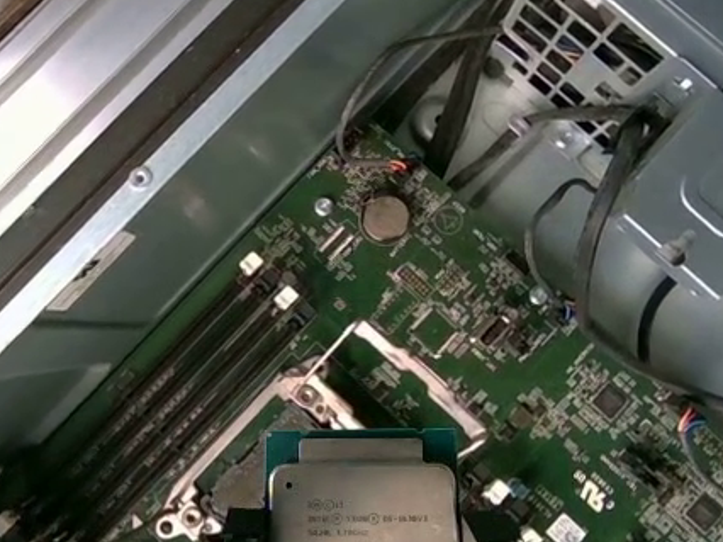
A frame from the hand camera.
Tell me by how much the cpu cover located at 420,376 is farther from the camera than the surface at 53,203. I need it in centimeters. Round it.
Around 15 cm

Is the surface at 552,24 in excess of 63 cm from the lens?
No

Is the camera more than 11 cm away from the surface at 111,235?
Yes

Relative to the camera, is the surface at 285,247 nearer than the surface at 158,276?
No

How far does the surface at 669,432 lie from the point of view of this shot in centimeters? Round it.
Around 29 cm

